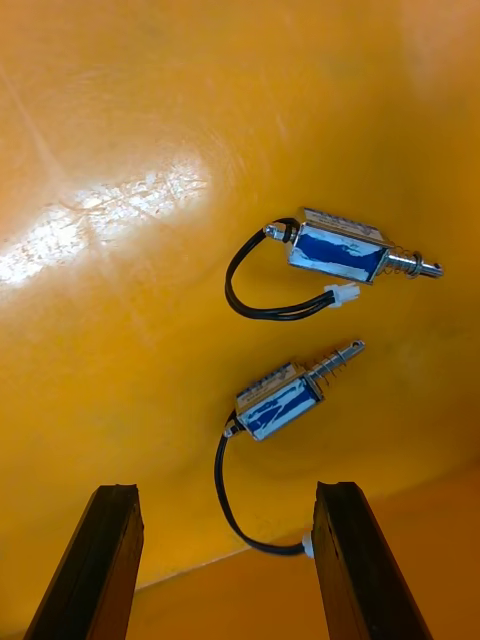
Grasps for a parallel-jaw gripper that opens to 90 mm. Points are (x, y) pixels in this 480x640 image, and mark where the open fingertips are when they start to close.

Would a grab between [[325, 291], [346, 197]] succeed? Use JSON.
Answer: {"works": false, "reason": "blocked"}

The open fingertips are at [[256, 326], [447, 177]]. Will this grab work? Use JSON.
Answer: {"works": false, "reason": "blocked"}

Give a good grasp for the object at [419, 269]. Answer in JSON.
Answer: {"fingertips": [[237, 215], [449, 291]]}

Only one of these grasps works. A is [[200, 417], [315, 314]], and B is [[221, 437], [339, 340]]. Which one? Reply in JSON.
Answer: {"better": "B", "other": "slips"}

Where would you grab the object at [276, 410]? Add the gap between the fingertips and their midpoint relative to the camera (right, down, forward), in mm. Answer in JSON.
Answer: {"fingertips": [[250, 355], [308, 426]], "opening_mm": 39, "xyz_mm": [19, 32, 152]}

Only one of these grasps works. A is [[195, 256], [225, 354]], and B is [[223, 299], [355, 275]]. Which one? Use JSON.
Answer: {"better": "B", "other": "misses"}

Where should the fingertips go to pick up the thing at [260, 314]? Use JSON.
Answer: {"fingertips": [[221, 317], [359, 264]]}

